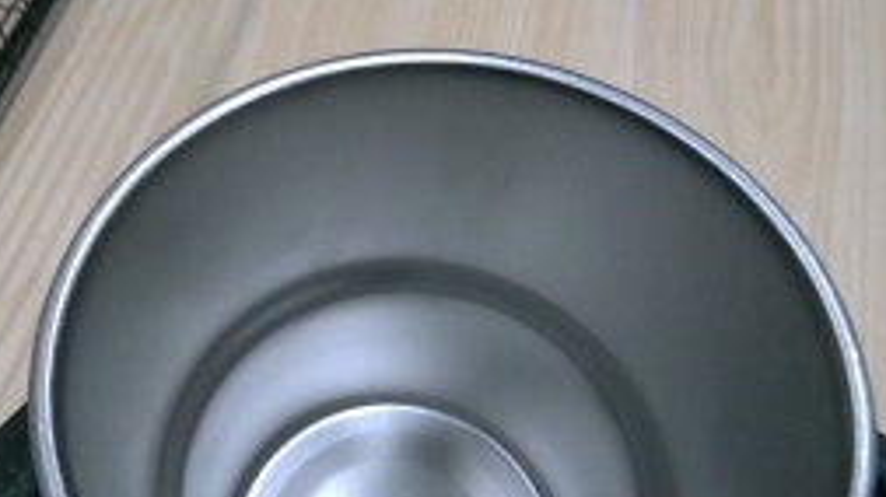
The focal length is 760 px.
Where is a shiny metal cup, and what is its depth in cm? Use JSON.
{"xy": [457, 453], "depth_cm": 12.3}
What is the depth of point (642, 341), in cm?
8.9
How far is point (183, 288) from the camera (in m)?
0.085
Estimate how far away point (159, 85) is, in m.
0.201
